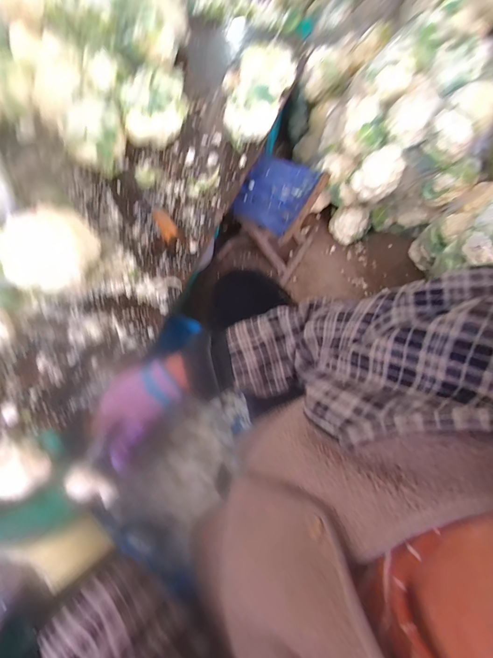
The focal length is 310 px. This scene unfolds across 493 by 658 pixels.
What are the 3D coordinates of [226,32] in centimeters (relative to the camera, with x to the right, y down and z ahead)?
(-10.2, -149.2, 153.6)

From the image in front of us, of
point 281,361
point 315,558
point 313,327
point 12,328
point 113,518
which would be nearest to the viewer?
point 315,558

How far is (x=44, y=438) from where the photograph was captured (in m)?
0.393

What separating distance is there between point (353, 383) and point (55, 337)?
0.568 m

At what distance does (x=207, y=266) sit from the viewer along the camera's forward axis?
1.140 m

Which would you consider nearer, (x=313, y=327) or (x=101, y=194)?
(x=313, y=327)

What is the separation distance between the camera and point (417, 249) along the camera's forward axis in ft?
3.261

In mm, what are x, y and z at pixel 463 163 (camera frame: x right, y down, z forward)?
(651, -496, 915)

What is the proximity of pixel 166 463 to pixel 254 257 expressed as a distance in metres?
0.782

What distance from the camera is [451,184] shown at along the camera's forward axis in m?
0.885

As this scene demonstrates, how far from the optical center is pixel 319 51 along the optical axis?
114.2cm

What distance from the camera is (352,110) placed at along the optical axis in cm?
93.9

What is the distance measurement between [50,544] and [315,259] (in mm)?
1089

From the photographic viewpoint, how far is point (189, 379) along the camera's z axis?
424 millimetres

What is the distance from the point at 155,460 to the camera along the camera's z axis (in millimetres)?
757

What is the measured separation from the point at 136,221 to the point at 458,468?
0.739 m

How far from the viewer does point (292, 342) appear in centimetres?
42.7

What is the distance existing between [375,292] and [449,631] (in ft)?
3.611

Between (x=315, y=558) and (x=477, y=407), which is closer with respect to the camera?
(x=477, y=407)

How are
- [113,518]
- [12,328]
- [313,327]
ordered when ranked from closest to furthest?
[313,327], [12,328], [113,518]

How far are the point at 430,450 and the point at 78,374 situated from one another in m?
0.566

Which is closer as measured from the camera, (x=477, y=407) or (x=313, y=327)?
(x=477, y=407)

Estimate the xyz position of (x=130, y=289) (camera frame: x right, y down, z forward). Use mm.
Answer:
(-243, -83, 642)
